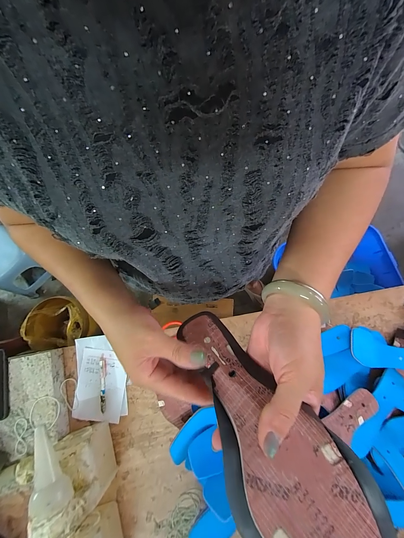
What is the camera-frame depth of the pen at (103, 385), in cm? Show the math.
Opposite edges: (102, 357), (102, 414)
True size parallel to the image plane ≈ 15.0 cm
Size in pixels = 414 - 357 = 57 px
Focal length ≈ 230 px
Distance from the camera = focal length × true size / size in pixels = 230 × 15.0 / 57 = 60.5 cm
